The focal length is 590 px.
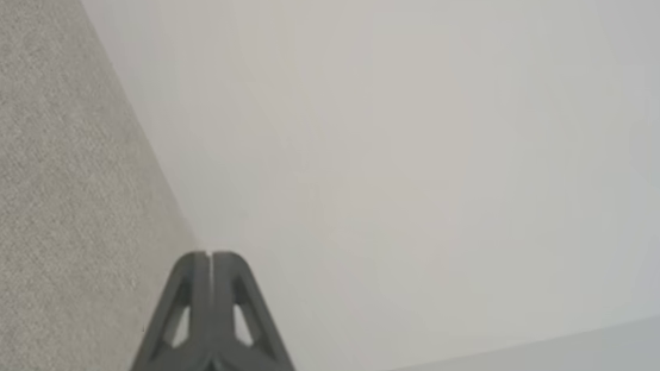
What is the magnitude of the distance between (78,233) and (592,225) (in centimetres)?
59.7

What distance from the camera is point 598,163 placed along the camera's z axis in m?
0.668

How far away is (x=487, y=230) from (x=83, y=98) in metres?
0.511

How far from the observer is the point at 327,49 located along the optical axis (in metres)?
0.599

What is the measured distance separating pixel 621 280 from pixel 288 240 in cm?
38.6

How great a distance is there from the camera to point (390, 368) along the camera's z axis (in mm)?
836

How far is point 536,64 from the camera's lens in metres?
0.608

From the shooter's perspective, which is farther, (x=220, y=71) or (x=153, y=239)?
(x=220, y=71)

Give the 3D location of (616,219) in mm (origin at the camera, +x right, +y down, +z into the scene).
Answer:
(307, 36, 704)

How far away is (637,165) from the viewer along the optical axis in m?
0.668

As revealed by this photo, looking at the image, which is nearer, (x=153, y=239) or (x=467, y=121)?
(x=153, y=239)

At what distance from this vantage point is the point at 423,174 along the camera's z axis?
2.216 feet

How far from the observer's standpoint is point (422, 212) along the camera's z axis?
702mm

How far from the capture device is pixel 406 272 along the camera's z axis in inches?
29.58

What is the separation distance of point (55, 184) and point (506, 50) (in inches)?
18.29

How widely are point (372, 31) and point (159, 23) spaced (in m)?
0.213

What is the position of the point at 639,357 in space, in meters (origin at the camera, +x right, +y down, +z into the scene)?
(0.383, 0.217, 0.817)

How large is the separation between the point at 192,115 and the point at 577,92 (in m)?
0.390

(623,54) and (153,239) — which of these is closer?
(153,239)

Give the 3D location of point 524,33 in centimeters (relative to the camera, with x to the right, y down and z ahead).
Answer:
(18.0, -14.4, 59.0)

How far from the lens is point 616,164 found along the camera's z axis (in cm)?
66.7
